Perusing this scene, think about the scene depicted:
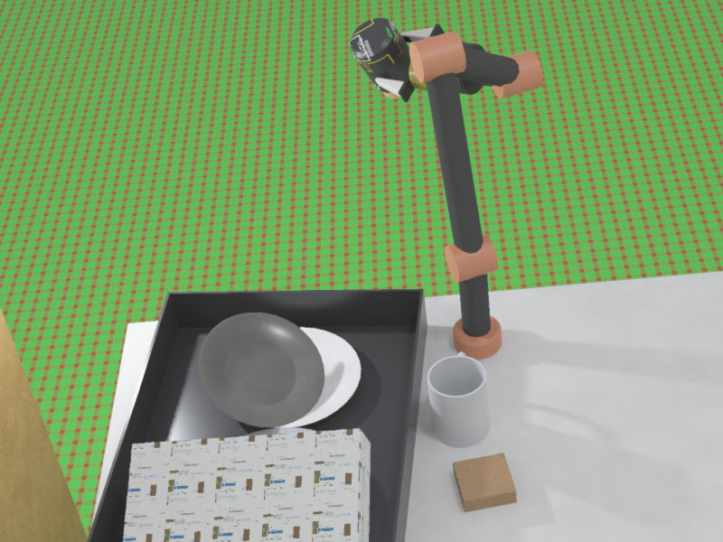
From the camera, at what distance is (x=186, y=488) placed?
1.725m

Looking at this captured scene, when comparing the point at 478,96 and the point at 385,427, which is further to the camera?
the point at 478,96

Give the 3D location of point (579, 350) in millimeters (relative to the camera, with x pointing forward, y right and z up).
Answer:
(2035, 325, -118)

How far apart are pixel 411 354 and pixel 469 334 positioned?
3.78 inches

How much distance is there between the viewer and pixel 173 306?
2.140 metres

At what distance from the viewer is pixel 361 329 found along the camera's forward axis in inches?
83.41

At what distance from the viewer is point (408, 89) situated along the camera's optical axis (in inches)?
79.73

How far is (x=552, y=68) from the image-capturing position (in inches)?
155.42

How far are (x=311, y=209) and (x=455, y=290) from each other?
511 millimetres

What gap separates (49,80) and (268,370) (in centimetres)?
246.2

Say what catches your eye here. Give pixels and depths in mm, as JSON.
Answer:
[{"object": "jar", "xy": [380, 51], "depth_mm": 2022}, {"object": "plate", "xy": [261, 369], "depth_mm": 2004}]

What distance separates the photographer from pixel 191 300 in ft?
6.979

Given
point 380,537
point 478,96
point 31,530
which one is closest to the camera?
point 380,537

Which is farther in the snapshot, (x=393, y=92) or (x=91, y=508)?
(x=91, y=508)

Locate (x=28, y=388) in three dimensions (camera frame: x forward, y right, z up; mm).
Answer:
(2290, -557, -197)

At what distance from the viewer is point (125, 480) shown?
190.2cm

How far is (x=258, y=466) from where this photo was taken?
1715mm

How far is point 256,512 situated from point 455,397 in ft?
1.079
